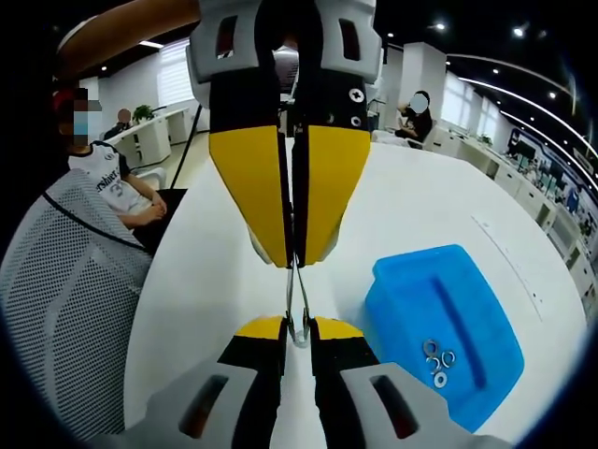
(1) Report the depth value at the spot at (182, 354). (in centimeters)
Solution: 12.0 cm
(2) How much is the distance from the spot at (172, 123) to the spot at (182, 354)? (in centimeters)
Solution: 428.3 cm
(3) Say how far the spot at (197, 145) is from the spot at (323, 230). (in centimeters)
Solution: 386.1 cm
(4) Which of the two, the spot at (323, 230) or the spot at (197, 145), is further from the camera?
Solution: the spot at (197, 145)
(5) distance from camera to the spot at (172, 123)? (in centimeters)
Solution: 288.1 cm
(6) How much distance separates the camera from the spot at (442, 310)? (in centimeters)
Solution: 15.9 cm
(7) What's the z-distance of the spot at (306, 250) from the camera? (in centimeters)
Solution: 6.5 cm
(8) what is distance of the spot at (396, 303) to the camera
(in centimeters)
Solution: 12.0 cm
